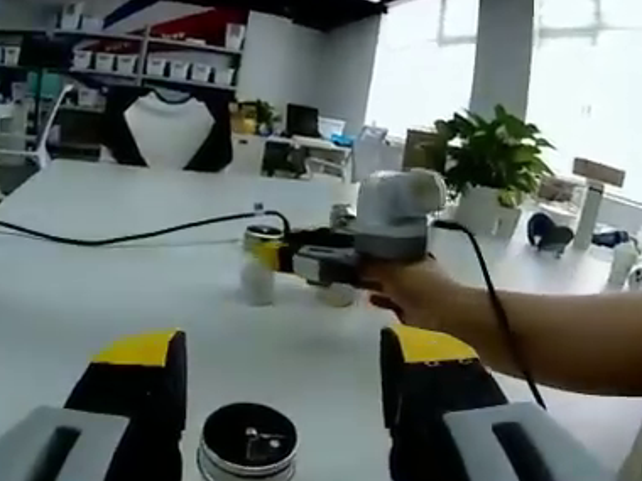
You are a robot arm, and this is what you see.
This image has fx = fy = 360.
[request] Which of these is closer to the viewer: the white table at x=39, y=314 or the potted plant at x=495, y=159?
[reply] The white table
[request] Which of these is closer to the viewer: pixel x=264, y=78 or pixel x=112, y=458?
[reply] Pixel x=112, y=458
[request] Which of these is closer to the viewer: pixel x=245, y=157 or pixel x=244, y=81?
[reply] Pixel x=245, y=157
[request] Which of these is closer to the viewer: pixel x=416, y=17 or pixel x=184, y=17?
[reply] Pixel x=416, y=17
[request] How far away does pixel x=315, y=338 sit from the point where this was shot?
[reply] Approx. 1.2 feet
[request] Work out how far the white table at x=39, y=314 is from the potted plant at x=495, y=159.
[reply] Approx. 3.4 feet
